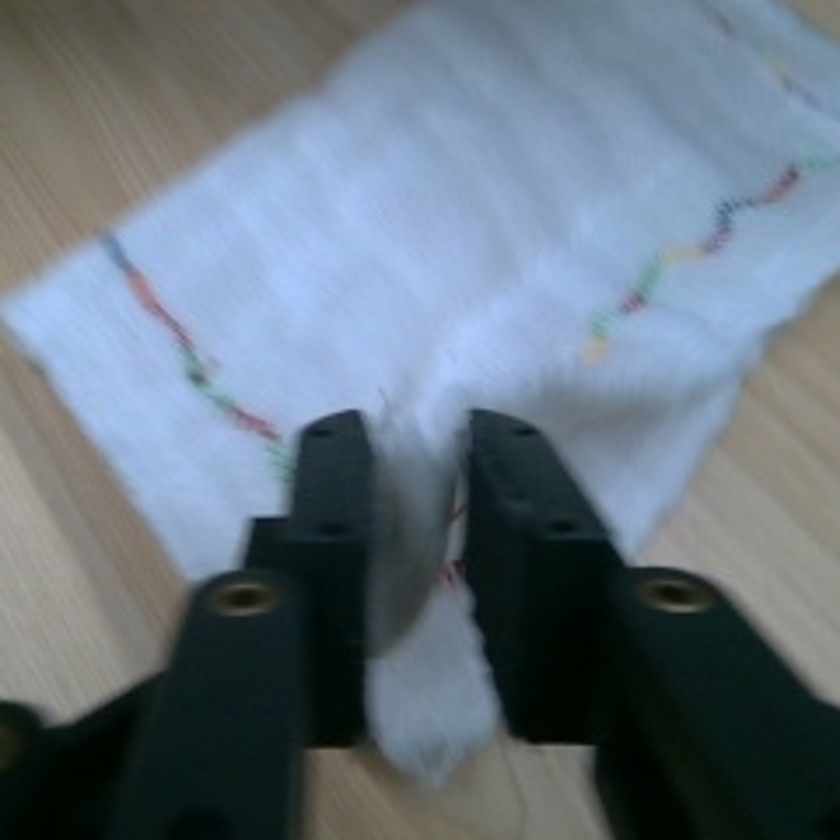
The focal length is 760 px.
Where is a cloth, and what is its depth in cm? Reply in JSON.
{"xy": [526, 229], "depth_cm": 20.2}
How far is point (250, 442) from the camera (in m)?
0.168
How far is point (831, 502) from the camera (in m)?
0.180
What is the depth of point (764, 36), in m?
0.255
